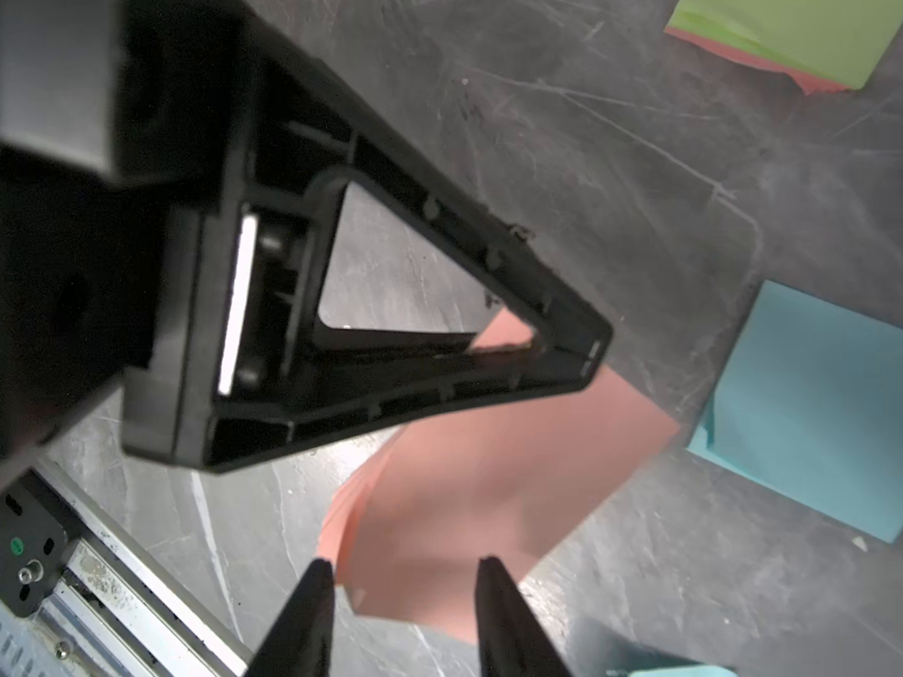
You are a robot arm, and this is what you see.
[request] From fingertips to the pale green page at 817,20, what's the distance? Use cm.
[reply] 25.0 centimeters
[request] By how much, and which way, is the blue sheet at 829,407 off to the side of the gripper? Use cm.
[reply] Right 18.0 centimeters
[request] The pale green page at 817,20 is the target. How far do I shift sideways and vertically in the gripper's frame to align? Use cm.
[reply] Right 16.7 centimeters / up 11.8 centimeters
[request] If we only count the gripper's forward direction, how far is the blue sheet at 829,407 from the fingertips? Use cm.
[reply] 8.6 centimeters
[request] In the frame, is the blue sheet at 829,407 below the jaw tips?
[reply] No
